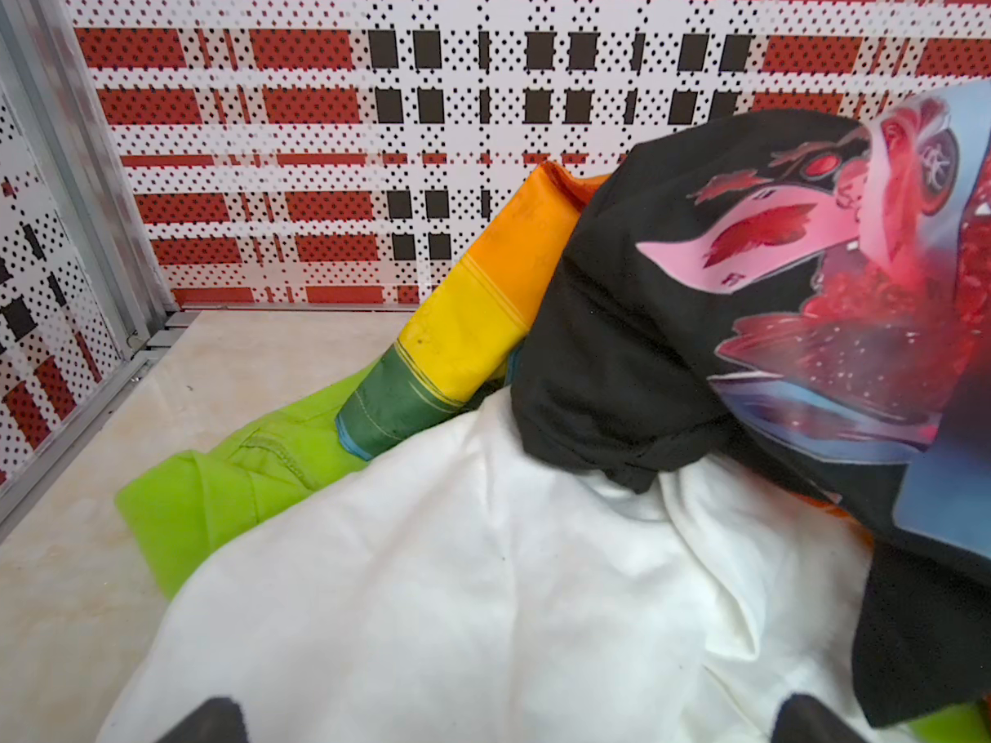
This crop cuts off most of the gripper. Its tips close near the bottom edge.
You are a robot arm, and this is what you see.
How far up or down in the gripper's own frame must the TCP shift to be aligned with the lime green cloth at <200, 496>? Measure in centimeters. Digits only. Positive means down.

5.2

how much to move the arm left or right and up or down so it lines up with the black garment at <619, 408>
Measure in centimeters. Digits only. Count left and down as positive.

[-4.3, 0.0]

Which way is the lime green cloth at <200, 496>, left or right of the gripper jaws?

left

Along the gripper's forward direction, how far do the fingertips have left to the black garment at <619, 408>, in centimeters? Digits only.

11.8

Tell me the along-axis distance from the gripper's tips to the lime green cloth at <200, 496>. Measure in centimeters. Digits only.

14.4

